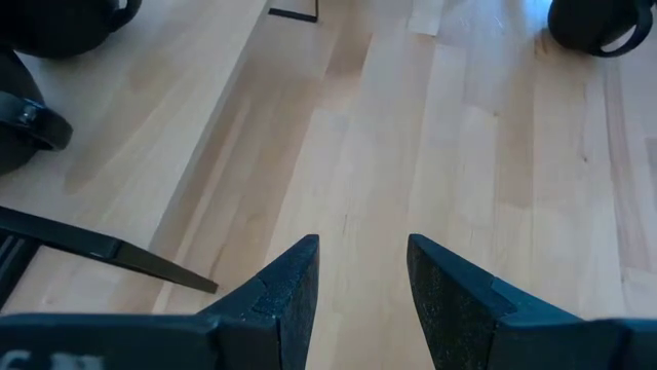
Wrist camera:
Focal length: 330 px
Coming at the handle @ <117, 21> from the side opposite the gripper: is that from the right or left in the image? left
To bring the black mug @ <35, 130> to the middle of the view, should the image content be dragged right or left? right
